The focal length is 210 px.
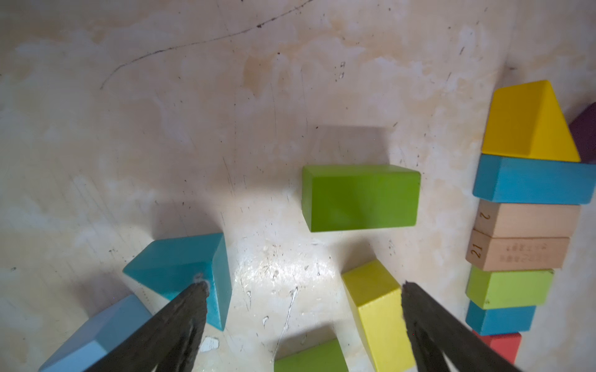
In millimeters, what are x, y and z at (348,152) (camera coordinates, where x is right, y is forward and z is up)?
(31, 135, 16)

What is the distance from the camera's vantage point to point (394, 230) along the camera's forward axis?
151mm

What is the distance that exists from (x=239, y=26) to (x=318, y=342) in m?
0.204

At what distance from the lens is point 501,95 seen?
0.456ft

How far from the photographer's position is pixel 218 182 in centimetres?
12.4

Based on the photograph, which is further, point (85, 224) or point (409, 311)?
point (85, 224)

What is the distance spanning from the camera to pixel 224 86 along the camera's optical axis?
0.380 feet

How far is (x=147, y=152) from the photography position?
0.378 feet

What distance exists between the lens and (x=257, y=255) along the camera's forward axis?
13.7cm

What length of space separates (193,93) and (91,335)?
0.127 metres

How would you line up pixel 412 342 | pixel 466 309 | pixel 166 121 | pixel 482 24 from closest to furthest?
pixel 412 342 → pixel 166 121 → pixel 482 24 → pixel 466 309

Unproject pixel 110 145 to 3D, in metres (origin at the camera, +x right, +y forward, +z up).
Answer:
(-0.102, 0.112, 0.017)

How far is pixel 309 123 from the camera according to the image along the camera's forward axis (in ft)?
0.417

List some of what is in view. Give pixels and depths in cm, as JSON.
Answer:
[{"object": "dark green block", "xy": [361, 197], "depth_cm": 10.9}, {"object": "yellow-green bar", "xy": [515, 289], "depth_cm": 16.0}, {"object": "teal wedge", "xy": [180, 267], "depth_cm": 10.1}]

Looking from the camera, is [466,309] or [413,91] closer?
[413,91]

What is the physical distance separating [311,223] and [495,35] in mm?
168

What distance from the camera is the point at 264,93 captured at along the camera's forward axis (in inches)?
4.72

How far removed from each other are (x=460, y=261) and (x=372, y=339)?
9.7cm
